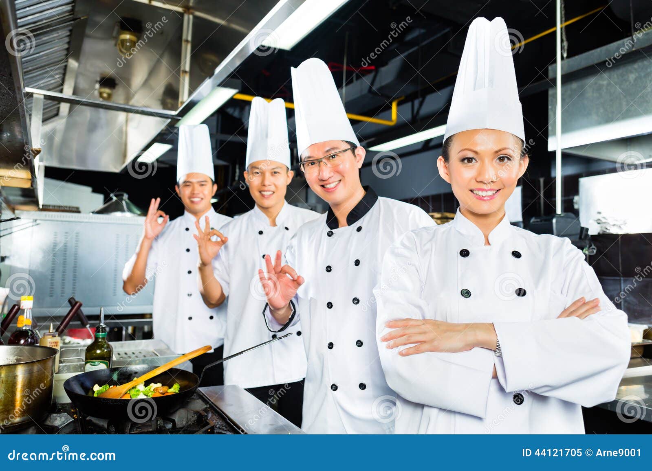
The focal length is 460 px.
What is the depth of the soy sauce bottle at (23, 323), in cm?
164.2
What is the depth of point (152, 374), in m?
1.411
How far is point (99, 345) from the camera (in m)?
1.771
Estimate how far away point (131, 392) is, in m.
1.346
